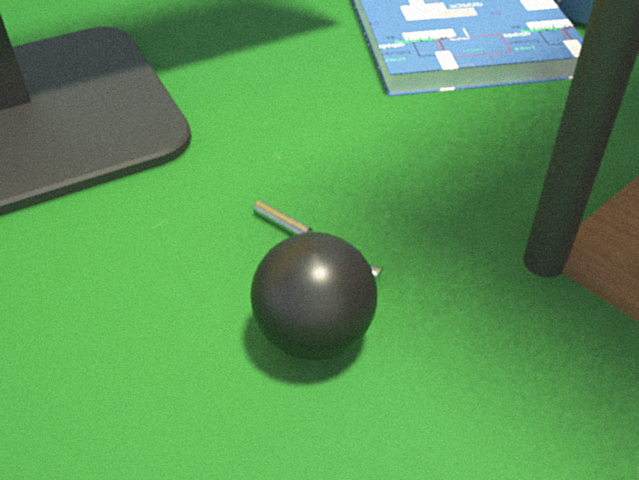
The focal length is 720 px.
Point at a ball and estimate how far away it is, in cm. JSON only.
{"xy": [314, 295], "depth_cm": 29.3}
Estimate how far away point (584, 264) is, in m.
0.36
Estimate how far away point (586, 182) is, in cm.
32.1
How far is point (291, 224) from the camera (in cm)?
38.4
